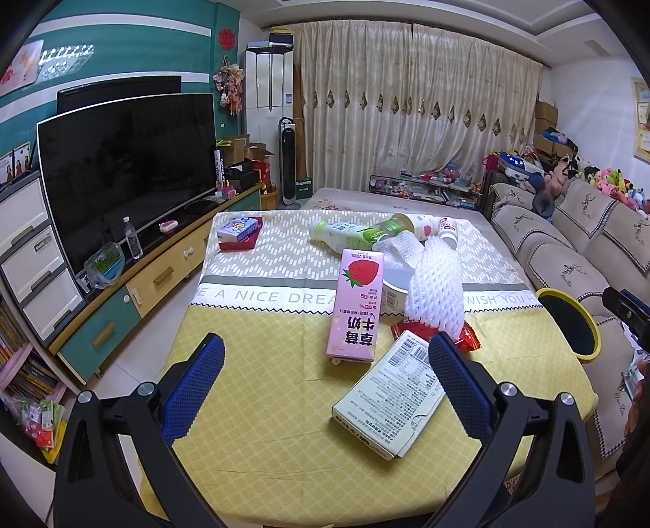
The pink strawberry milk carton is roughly 4.8 centimetres across.
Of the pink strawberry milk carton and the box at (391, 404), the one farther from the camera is the pink strawberry milk carton.
